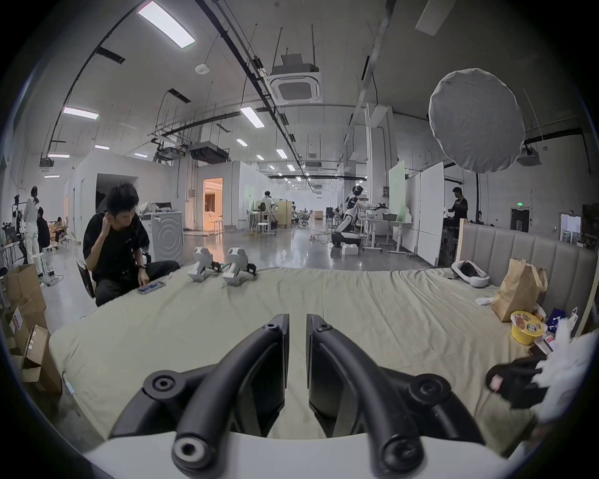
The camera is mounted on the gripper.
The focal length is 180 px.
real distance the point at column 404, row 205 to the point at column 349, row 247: 1.58 m
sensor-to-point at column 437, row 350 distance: 0.33 m
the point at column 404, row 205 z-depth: 3.43 m
